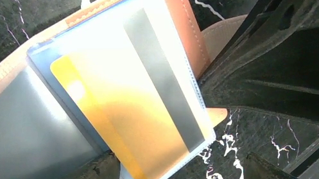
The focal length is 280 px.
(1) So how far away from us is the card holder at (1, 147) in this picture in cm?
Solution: roughly 11 centimeters
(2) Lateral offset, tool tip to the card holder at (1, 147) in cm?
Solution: left: 7 centimeters
